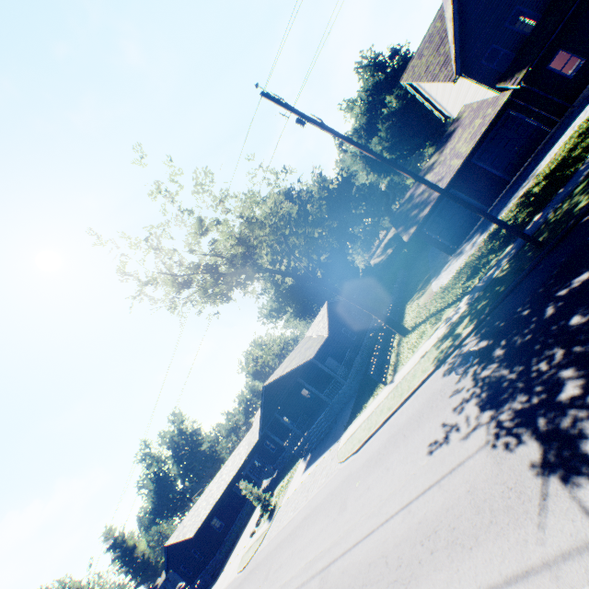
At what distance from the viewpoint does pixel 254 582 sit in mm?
17094

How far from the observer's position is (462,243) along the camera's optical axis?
870 inches

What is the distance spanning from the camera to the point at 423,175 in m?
25.3

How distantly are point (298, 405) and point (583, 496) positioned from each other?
30123 mm

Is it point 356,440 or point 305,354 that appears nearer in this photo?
point 356,440

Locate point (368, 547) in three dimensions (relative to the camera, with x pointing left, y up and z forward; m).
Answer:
(-2.17, -7.41, 8.63)

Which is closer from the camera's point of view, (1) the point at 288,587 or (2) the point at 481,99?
(1) the point at 288,587

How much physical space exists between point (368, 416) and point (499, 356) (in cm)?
944

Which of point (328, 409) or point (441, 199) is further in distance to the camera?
point (328, 409)

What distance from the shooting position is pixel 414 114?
47.4m

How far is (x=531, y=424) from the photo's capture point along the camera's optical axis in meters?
5.99

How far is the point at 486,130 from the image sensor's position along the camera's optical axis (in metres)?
18.9

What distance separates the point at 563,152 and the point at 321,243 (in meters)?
14.7

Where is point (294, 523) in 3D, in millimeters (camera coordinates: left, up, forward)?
(-26, -13153, 16938)

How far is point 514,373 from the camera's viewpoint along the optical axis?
7.45 m

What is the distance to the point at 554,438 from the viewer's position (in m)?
5.34

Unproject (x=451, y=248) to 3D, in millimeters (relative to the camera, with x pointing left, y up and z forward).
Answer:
(-12080, 3507, 22672)

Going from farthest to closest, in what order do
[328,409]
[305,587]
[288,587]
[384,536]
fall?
[328,409] → [288,587] → [305,587] → [384,536]

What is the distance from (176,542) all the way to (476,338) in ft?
147

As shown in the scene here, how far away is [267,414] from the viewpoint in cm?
2808

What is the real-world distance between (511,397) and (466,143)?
19.9 metres

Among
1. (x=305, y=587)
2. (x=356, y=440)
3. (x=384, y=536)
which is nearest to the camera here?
(x=384, y=536)

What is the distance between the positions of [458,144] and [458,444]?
855 inches
